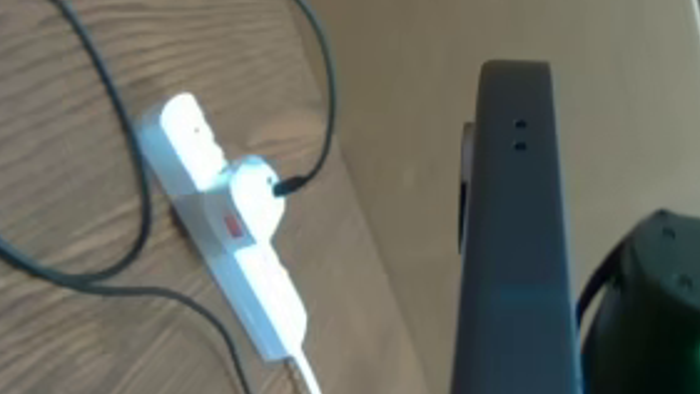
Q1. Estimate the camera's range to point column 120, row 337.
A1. 0.476 m

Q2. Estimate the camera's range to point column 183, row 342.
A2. 0.530 m

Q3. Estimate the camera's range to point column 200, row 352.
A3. 0.545 m

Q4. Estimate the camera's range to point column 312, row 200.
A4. 0.830 m

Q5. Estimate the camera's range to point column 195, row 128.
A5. 0.583 m

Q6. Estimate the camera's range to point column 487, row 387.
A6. 0.074 m

